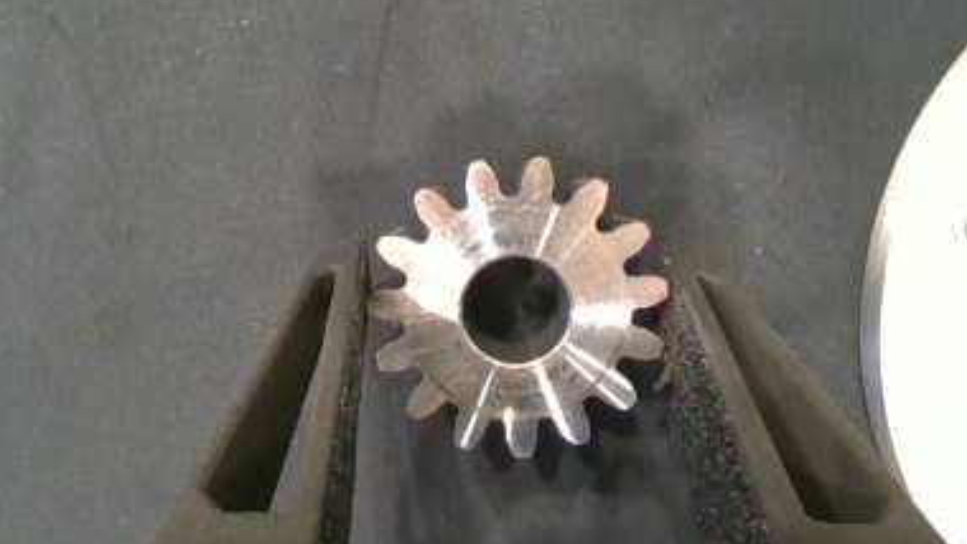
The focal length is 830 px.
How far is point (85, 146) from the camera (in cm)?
13.9
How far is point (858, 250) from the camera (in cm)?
13.6
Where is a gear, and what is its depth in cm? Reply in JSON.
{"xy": [522, 334], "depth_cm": 13.0}
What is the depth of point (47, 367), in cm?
14.4
